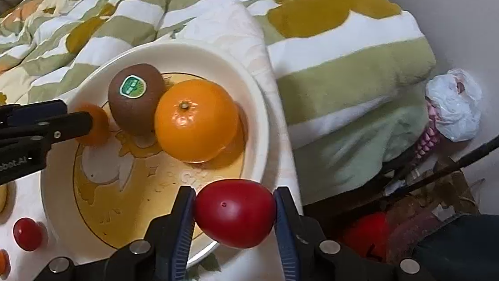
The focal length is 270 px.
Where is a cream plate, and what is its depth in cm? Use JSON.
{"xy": [173, 56], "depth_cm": 24.0}
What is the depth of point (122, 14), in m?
0.568
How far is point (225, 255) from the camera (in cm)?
17.3
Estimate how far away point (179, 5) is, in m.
0.644
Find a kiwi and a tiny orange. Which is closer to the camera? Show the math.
Kiwi: pixel (136, 89), depth ~ 20.0 cm
Tiny orange: pixel (195, 115), depth ~ 16.9 cm
Compare the depths: 16.9 < 20.0
Closer: tiny orange
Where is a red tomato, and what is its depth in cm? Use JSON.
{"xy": [235, 211], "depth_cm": 10.5}
